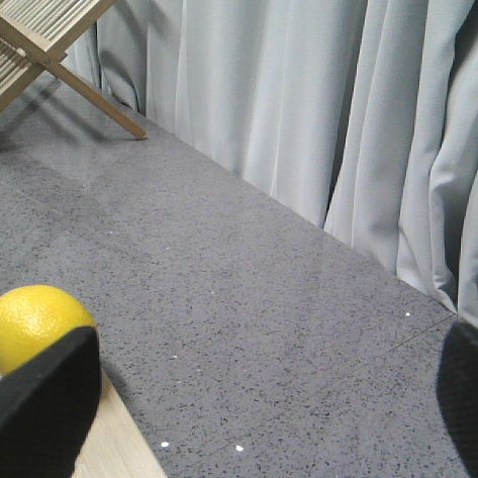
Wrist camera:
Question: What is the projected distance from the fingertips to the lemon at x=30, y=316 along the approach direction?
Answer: 18.0 centimeters

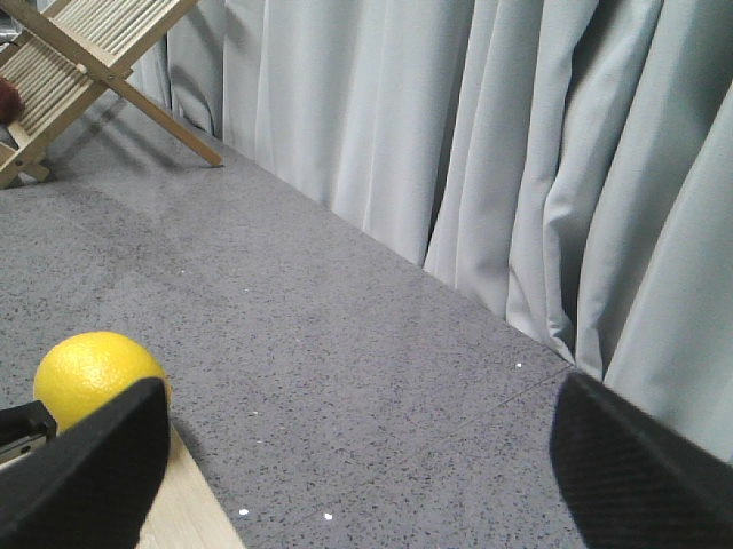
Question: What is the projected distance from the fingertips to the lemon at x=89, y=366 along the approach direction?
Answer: 18.0 centimeters

